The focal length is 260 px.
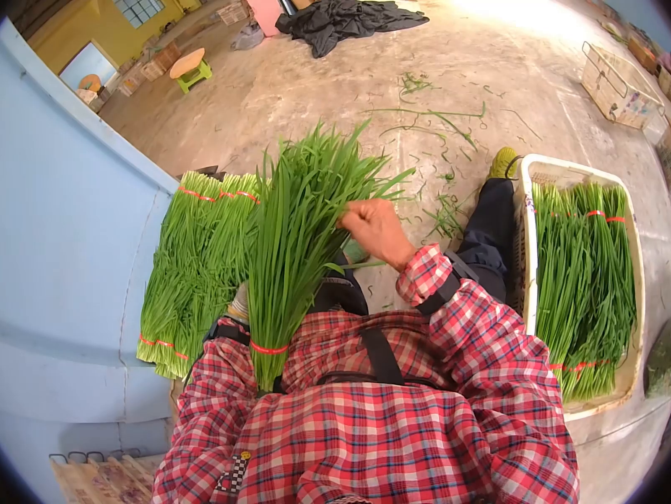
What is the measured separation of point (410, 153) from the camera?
100.3cm

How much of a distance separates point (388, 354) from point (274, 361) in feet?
0.663

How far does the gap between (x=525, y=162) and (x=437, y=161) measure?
0.489 metres

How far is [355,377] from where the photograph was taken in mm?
314

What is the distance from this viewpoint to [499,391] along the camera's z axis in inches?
7.79

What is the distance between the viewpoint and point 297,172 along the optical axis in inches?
14.74

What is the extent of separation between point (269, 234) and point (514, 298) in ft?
1.917

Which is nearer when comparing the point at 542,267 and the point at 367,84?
the point at 542,267

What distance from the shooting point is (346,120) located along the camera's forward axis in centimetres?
116.0

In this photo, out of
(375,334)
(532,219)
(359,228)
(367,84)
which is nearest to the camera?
(359,228)

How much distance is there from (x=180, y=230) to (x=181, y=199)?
5.62 inches

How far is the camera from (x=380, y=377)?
29.1cm

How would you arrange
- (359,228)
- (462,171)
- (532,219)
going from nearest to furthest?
1. (359,228)
2. (532,219)
3. (462,171)

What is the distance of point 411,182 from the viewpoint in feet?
3.074

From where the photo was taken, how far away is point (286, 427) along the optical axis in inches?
7.66

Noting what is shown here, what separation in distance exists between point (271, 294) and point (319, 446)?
0.238 meters

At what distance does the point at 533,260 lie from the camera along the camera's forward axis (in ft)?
1.437

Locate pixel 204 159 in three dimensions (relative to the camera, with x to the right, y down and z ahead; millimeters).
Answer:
(-799, -554, 1346)

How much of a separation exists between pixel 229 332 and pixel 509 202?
2.642 feet

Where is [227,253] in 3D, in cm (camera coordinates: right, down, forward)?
(-36.6, 0.9, 82.6)

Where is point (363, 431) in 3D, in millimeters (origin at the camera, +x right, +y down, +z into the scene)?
(26, 170, 200)

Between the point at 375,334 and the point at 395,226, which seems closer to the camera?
the point at 395,226
